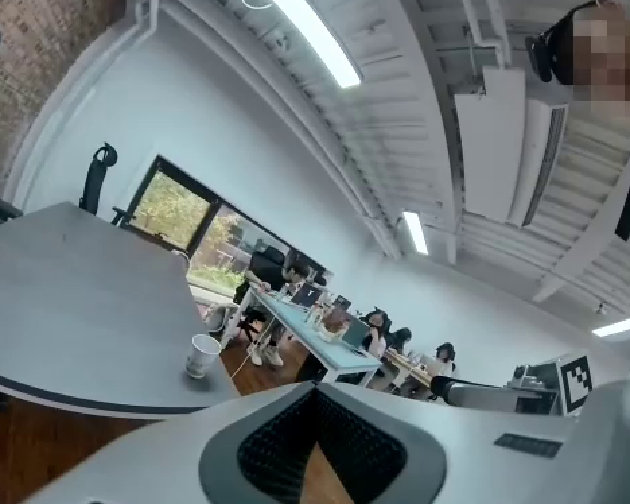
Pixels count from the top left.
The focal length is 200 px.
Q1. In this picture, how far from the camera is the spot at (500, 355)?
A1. 225 centimetres

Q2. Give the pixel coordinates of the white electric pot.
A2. Not found

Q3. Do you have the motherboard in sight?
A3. Nope

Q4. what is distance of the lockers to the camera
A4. No lockers visible

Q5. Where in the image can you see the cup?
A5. (205, 355)

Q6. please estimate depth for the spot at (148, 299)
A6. 53 centimetres

